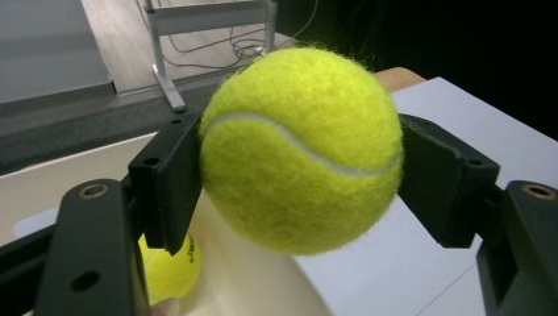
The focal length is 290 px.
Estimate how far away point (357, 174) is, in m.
0.082
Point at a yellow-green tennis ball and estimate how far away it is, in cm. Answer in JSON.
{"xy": [300, 161], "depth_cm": 8.0}
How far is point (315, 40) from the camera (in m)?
1.967
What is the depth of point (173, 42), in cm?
219.5
